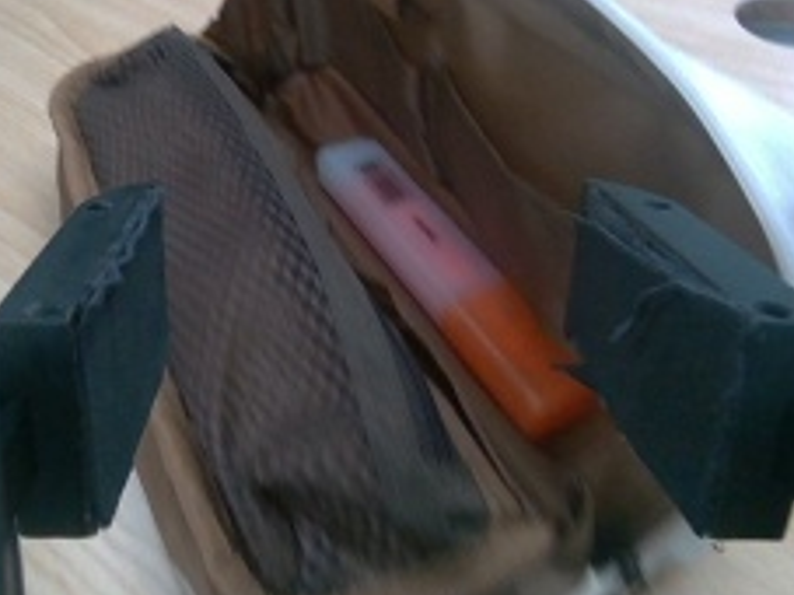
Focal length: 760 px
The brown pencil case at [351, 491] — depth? I'd say 15.6cm.
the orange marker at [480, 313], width Looks like 2.4cm.
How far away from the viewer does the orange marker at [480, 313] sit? It's 20.8cm away.
